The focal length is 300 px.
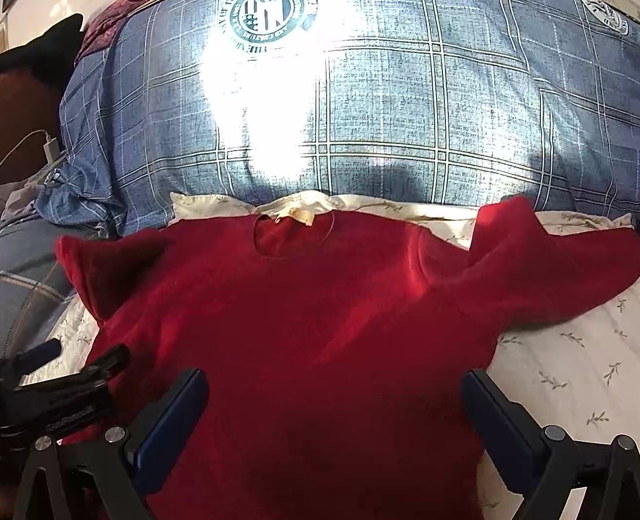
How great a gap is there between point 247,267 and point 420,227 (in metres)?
0.190

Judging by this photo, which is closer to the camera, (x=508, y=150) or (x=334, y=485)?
(x=334, y=485)

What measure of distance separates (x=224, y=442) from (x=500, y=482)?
0.582ft

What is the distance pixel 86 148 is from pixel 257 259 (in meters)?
0.466

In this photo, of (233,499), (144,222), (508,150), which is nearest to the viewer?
(233,499)

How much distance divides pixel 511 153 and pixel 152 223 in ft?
1.912

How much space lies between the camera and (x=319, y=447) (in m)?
0.156

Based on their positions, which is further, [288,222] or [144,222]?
[144,222]

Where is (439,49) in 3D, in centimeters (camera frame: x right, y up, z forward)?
(15.4, 28.5, 30.8)

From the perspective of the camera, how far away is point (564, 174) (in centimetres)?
31.0

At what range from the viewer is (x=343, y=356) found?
203 millimetres

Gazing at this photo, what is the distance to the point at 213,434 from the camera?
0.167 metres

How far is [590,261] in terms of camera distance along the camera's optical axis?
0.245 m

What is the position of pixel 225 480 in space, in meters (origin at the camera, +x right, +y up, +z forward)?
(-0.059, -0.132, 0.141)

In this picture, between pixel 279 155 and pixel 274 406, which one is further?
pixel 279 155

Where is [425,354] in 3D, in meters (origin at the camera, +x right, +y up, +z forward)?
(0.071, -0.063, 0.189)

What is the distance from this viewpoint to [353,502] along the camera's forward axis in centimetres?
12.7

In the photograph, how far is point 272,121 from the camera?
1.282 ft

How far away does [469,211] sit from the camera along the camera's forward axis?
13.94 inches

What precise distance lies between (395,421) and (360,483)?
0.045 meters

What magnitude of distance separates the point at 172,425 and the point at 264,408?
4.55 inches

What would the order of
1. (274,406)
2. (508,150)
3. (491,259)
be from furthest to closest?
1. (508,150)
2. (491,259)
3. (274,406)

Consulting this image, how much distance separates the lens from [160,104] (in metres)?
0.408
